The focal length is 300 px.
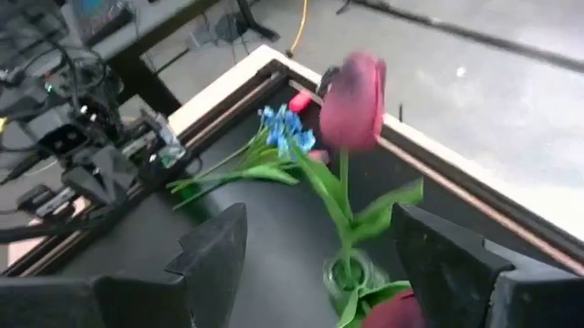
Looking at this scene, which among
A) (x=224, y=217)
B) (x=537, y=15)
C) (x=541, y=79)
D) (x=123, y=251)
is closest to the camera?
(x=224, y=217)

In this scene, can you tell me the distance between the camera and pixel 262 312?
41.8cm

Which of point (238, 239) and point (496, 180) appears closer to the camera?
point (238, 239)

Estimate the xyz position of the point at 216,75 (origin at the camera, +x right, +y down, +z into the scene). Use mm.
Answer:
(-644, -718, 2371)

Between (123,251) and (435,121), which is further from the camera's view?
(435,121)

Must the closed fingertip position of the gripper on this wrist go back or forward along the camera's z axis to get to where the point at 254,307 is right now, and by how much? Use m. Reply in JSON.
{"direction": "forward", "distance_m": 0.315}

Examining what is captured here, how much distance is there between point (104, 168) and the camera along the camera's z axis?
1.210 feet

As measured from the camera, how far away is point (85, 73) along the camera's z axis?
622mm

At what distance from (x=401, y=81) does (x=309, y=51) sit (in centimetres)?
76.1

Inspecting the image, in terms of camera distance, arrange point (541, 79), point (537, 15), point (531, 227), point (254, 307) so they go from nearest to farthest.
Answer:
1. point (531, 227)
2. point (254, 307)
3. point (541, 79)
4. point (537, 15)

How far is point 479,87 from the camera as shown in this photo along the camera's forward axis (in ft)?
5.124

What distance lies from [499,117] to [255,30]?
1985 mm

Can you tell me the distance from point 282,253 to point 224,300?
15.33 inches

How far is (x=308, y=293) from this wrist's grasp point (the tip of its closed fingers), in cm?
34.4

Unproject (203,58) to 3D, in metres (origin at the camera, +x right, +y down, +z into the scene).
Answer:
(-0.822, -0.926, 2.579)

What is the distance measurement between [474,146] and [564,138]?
35.2cm

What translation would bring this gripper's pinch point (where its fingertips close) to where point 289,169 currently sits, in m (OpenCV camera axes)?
(-0.024, -0.011, 0.432)

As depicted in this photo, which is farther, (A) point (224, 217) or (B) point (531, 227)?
(B) point (531, 227)

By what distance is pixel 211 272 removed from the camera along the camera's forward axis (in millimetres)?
70

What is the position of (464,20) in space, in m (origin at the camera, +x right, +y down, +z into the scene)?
(1.065, -0.922, 1.876)

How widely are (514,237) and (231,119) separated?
546 millimetres

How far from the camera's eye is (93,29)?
2.576 ft

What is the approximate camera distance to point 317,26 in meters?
2.338

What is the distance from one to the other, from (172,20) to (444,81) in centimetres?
144.7

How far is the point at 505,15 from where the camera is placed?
5.870ft

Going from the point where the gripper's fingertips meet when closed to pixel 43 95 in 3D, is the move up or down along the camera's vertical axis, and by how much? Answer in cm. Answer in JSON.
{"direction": "up", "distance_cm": 10.8}

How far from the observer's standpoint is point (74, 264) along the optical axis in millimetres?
576
